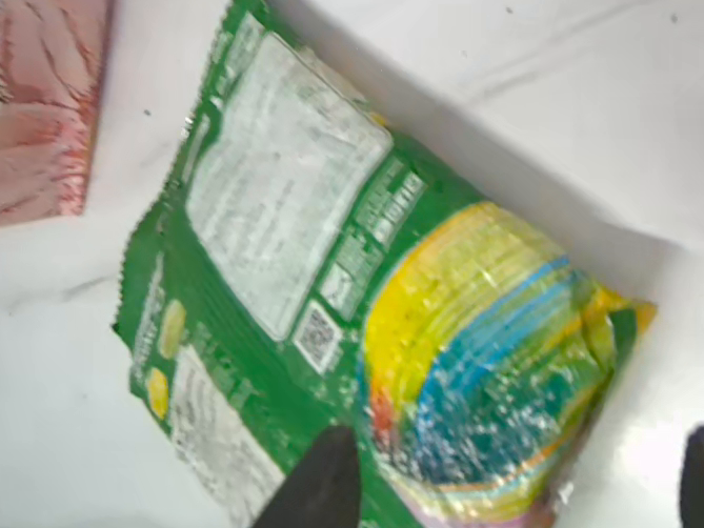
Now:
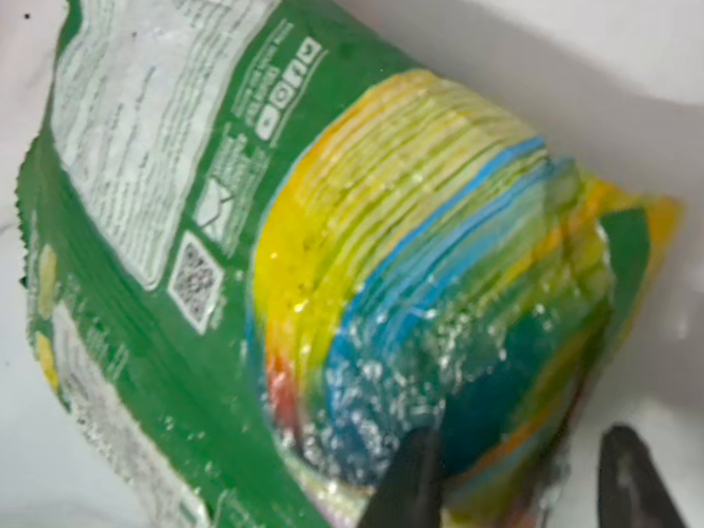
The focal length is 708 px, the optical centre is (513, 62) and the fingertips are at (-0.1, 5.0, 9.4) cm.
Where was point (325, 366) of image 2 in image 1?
[416, 400]
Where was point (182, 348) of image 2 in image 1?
[302, 384]
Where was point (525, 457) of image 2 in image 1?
[550, 466]
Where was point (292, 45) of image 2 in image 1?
[401, 178]
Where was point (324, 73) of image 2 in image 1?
[425, 200]
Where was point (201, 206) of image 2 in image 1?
[326, 283]
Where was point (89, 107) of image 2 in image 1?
[229, 201]
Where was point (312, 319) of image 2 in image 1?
[408, 367]
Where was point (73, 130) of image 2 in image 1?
[212, 216]
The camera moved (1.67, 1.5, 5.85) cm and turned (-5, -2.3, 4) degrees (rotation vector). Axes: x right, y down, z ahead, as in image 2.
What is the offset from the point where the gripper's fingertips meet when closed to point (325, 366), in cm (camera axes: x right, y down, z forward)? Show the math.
In image 1: (416, 400)
Lens distortion: small
With the camera's turn undone = (416, 400) rotated by (5, 2.3, -4) degrees = (469, 331)
Disparity in x = 469 − 325 = 144 px
Pixels from centre = 469 − 513 = -44 px
Depth = (focal length × move right − pixels from centre × move ahead) / disparity = (708 × 1.67 − (-44) × 5.85) / 144 = (1182.36 − (-257.4)) / 144 = 1439.76 / 144 = 10.0 cm
Right of the camera ≈ -2.7 cm
Down from the camera ≈ 4.0 cm
From the fingertips = (right, down, depth) − fingertips = (-2.7, 4.0, 10.0) − (-0.1, 5.0, 9.4) = (-2.6, -1.0, 0.6) cm
Between the fingers? maybe
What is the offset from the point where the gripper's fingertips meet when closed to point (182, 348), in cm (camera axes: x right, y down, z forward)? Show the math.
In image 1: (302, 384)
Lens distortion: small
With the camera's turn undone = (302, 384) rotated by (5, 2.3, -4) degrees = (359, 321)
Disparity in x = 359 − 182 = 177 px
Pixels from centre = 359 − 513 = -154 px
Depth = (focal length × move right − pixels from centre × move ahead) / disparity = (708 × 1.67 − (-154) × 5.85) / 177 = (1182.36 − (-900.9)) / 177 = 2083.26 / 177 = 11.8 cm
Right of the camera ≈ -5.5 cm
Down from the camera ≈ 4.5 cm
From the fingertips = (right, down, depth) − fingertips = (-5.5, 4.5, 11.8) − (-0.1, 5.0, 9.4) = (-5.4, -0.5, 2.4) cm
Between the fingers? no
